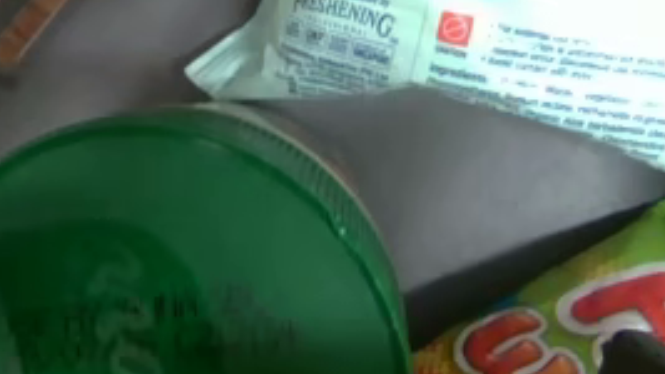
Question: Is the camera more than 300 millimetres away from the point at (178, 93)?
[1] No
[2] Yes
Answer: 1

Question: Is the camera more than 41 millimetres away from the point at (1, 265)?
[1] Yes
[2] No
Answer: 1

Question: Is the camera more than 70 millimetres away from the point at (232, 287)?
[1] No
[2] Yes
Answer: 2

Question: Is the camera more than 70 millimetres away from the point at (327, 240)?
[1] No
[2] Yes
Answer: 2

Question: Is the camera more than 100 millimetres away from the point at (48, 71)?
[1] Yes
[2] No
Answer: 1

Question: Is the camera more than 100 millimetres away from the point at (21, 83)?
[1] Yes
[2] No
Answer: 1

